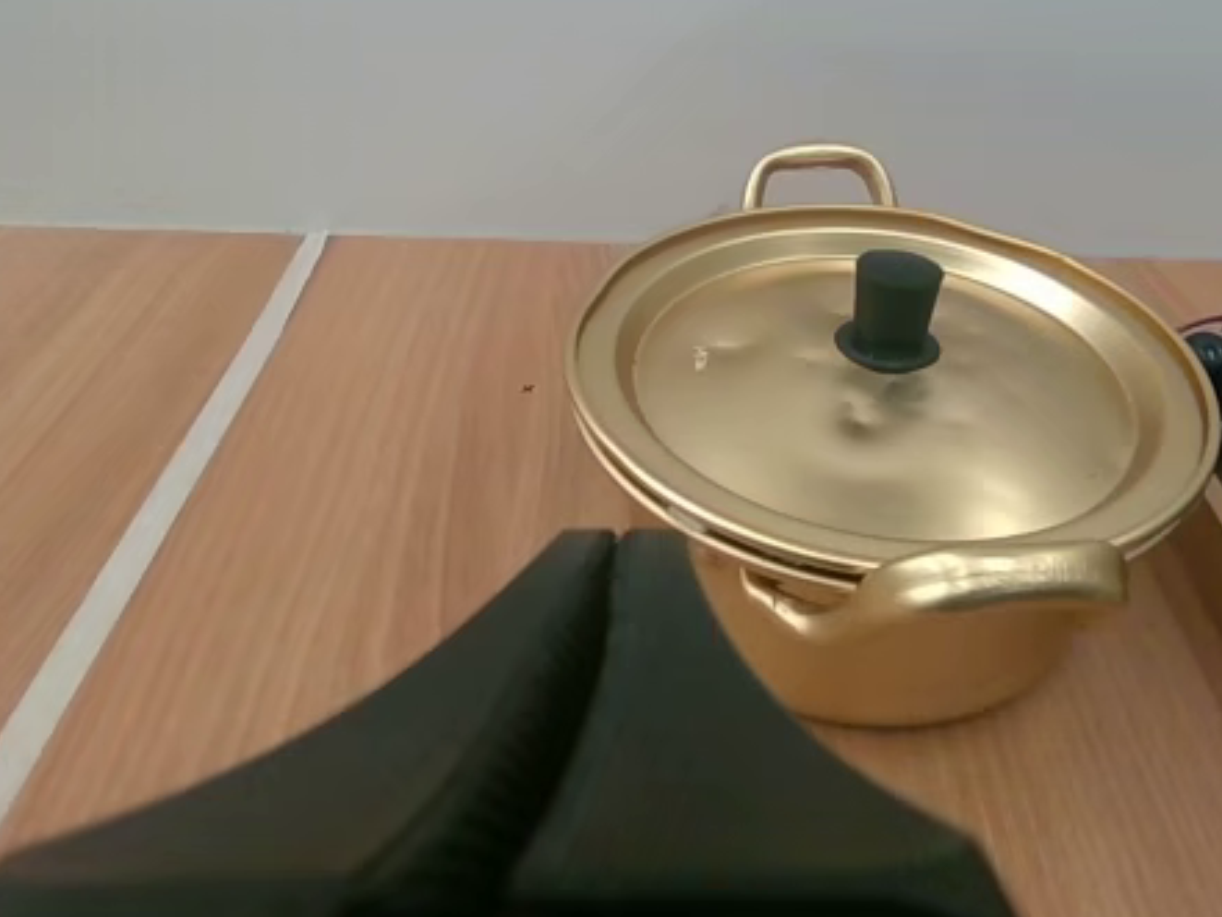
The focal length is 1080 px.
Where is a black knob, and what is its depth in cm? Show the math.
Pixel: (888, 339)
Endpoints: (886, 372), (894, 251)
Span in the image = sqrt((894 - 886)^2 + (372 - 251)^2) = 121 px
Real span: about 3.2 cm
Distance from the camera = focal length * real span / span in the image = 1080 * 3.2 / 121 = 28.6 cm
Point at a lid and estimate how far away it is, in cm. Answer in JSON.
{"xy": [838, 389], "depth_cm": 26.9}
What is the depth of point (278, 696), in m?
0.269
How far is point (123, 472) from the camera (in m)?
0.338
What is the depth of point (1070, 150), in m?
0.478
